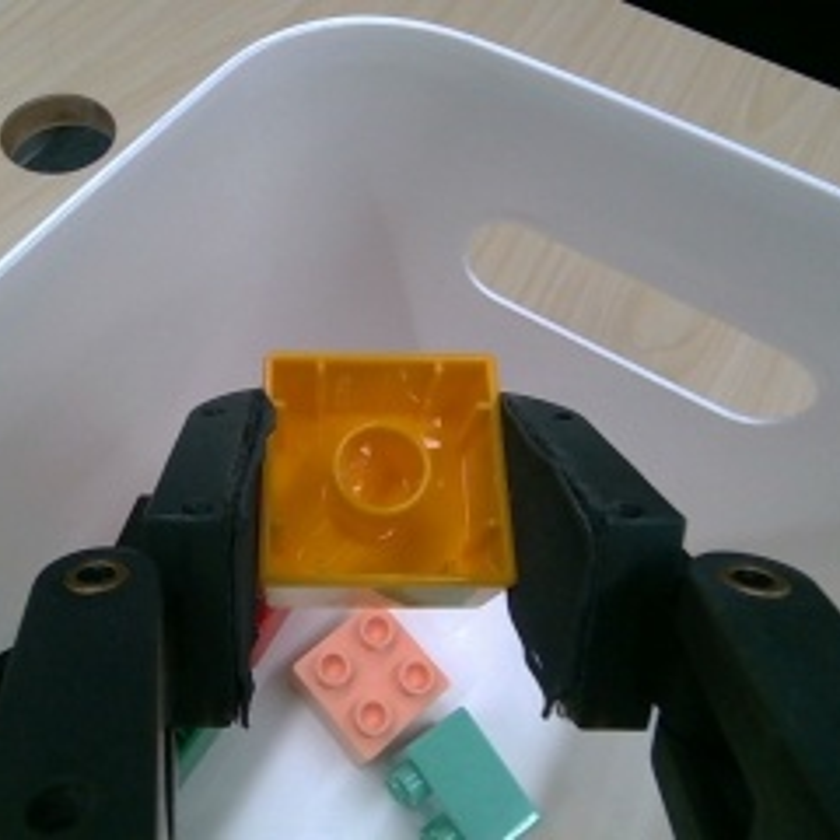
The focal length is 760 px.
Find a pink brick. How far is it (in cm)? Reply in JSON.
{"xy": [372, 673], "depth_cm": 20.7}
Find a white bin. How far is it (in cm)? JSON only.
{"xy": [103, 278], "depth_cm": 13.3}
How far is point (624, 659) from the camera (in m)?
0.075
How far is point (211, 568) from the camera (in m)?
0.074
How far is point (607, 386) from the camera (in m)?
0.194
